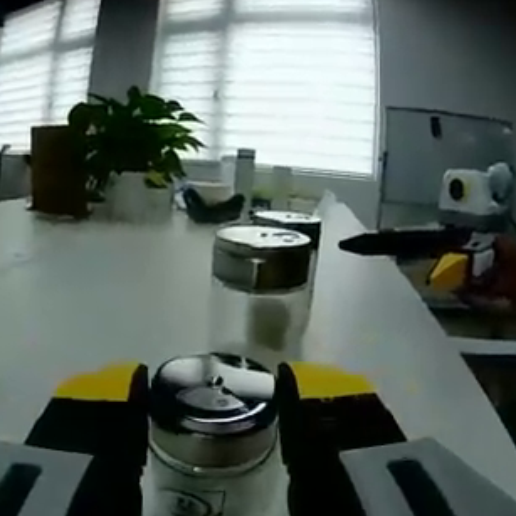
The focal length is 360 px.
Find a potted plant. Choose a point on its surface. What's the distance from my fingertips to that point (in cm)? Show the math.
Where the fingertips would meet: pixel (209, 346), depth ≈ 12.4 cm
Potted plant: pixel (125, 147), depth ≈ 92.1 cm
Ahead = object depth − fingertip depth = 92.1 − 12.4 = 79.7 cm
Right of the fingertips ≈ -24.2 cm
Down from the fingertips ≈ -21.9 cm
Total distance = √(ahead² + right² + down²) = √(79.7² + (-24.2)² + (-21.9)²) = 86.1 cm
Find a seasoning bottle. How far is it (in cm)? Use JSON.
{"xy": [212, 458], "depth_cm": 8.8}
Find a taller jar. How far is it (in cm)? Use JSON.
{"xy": [258, 289], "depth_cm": 17.6}
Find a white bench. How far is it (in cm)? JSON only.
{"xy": [37, 298], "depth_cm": 36.9}
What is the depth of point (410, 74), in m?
2.055
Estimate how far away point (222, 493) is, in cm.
9.0
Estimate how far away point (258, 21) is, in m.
2.468
